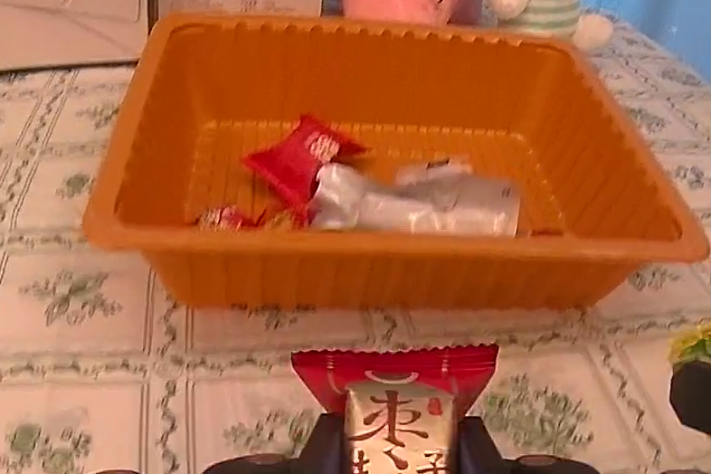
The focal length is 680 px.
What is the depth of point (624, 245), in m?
0.283
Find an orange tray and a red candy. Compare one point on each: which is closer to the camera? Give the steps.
Orange tray: pixel (218, 88), depth ~ 40.5 cm
Red candy: pixel (288, 165), depth ~ 36.5 cm
Compare the depths: 36.5 < 40.5
Closer: red candy
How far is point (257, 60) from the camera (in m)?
0.400
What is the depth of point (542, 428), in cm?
28.0
